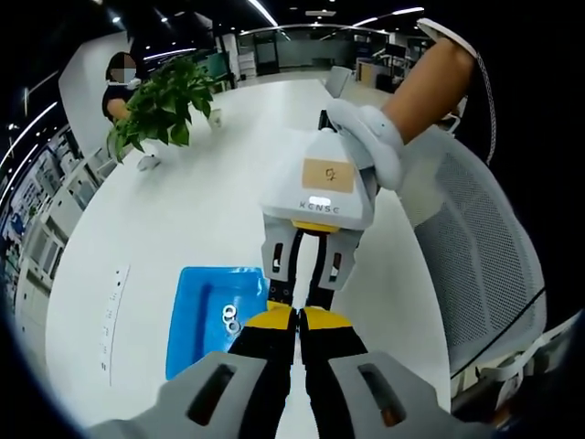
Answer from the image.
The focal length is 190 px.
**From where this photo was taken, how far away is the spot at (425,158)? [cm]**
The depth is 32 centimetres.

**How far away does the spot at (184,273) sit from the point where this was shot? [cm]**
The depth is 22 centimetres.

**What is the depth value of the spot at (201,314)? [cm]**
It's about 23 centimetres away.

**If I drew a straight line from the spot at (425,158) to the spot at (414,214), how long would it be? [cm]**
About 13 centimetres.

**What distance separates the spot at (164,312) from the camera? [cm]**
Estimated at 23 centimetres.

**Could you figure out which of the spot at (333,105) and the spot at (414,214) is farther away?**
The more distant is the spot at (414,214).

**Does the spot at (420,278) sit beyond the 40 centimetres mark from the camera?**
Nope.

